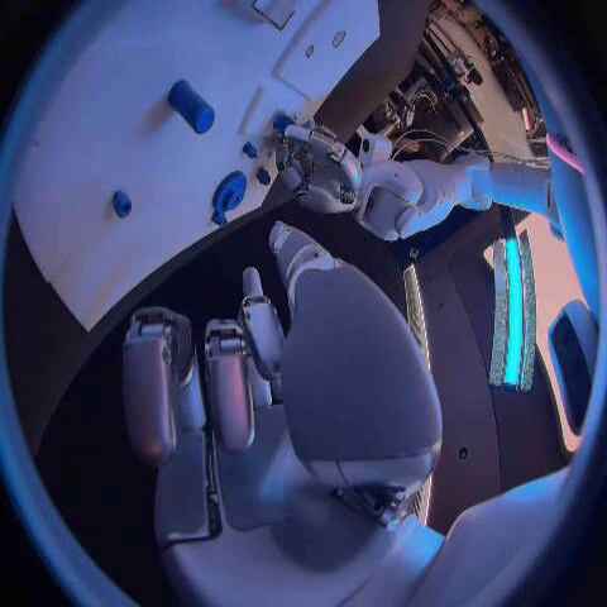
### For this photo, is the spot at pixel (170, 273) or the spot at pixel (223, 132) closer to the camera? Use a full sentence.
Of the spot at pixel (170, 273) and the spot at pixel (223, 132), the shallower in depth is the spot at pixel (223, 132).

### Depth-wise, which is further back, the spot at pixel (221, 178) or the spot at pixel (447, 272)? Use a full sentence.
Measured from the camera, the farther of the spot at pixel (221, 178) and the spot at pixel (447, 272) is the spot at pixel (447, 272).

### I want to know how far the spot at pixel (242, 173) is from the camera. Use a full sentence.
Relative to the camera, the spot at pixel (242, 173) sits at a depth of 21.9 centimetres.

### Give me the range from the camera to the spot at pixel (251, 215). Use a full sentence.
From the lens, the spot at pixel (251, 215) is about 39.8 centimetres away.

